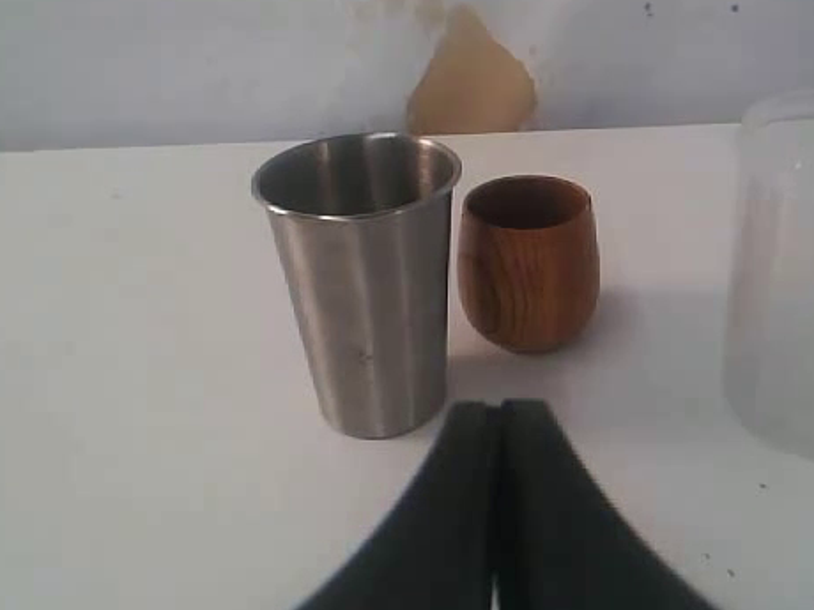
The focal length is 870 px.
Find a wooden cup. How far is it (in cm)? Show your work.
Location: (528, 237)
Edges: (529, 175), (529, 352)
Apparent size = 352 - 175 = 177 px
True size ≈ 9.4 cm
Depth = focal length × true size / apparent size = 870 × 9.4 / 177 = 46.2 cm
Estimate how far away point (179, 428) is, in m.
0.419
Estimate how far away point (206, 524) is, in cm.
36.5
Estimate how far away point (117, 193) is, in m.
0.657
